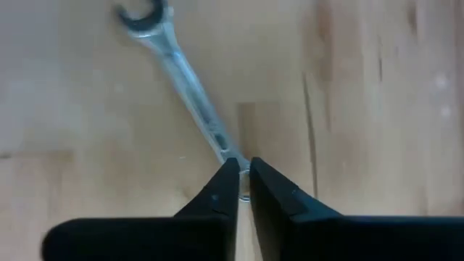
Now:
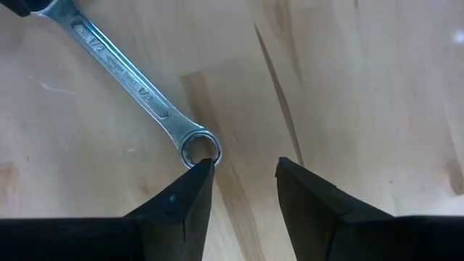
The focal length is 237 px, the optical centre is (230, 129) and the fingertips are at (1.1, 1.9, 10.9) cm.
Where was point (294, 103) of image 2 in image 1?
[320, 145]
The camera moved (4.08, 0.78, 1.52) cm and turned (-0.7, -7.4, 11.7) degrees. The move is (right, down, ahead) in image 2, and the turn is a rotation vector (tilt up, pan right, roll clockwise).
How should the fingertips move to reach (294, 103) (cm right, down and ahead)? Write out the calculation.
Match in image 1: (320, 145)
Lens distortion: small
With the camera's turn undone = (320, 145) rotated by (0.7, 7.4, -11.7) degrees = (358, 120)
Shift in x = 358 − 294 = 64 px
Pixels from centre = 358 − 230 = 128 px
Depth = (focal length × move right − pixels from centre × move ahead) / shift = (237 × 4.08 − 128 × 1.52) / 64 = (966.96 − 194.56) / 64 = 772.4 / 64 = 12.1 cm
Right of the camera = (x − centre x) × depth / focal length = (294 − 230) × 12.1 / 237 = 3.3 cm
Down from the camera = (y − centre y) × depth / focal length = (103 − 129) × 12.1 / 237 = -1.3 cm
From the fingertips = (right, down, depth) − fingertips = (3.3, -1.3, 12.1) − (1.1, 1.9, 10.9) = (2.2, -3.2, 1.2) cm
Between the fingers? no
